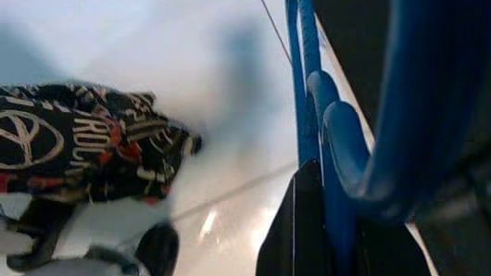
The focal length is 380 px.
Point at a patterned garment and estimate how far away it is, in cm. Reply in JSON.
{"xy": [91, 143], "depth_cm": 47.5}
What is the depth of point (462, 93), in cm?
6.5
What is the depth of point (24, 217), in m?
0.559
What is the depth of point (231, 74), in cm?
72.5
